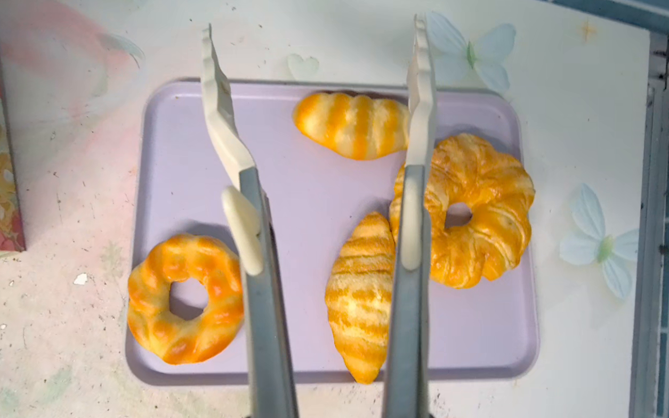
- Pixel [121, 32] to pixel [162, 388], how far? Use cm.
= 33.4
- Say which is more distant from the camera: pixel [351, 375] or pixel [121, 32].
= pixel [121, 32]
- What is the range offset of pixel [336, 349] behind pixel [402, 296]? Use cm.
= 23.3
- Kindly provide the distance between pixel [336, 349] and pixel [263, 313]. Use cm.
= 25.3
